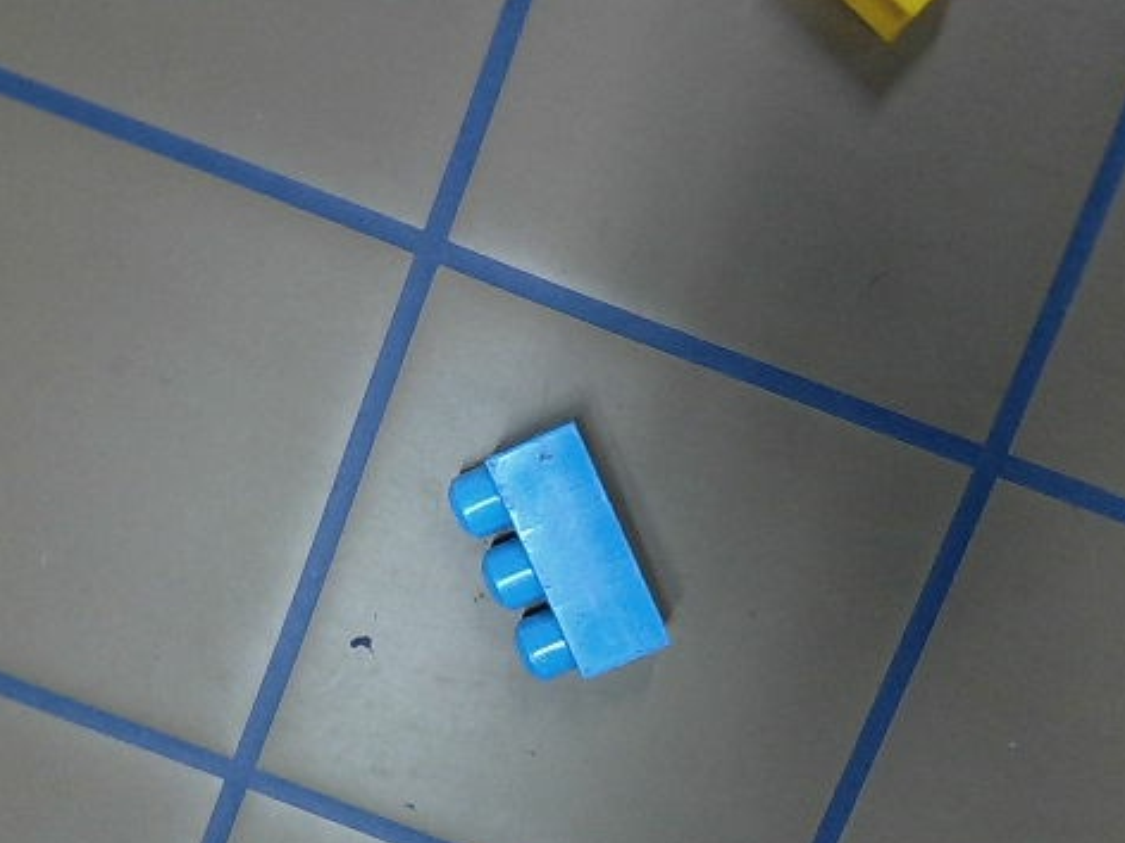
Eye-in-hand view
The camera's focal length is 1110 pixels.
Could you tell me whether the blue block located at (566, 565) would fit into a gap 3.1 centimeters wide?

no

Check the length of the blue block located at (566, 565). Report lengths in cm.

~9.4 centimeters

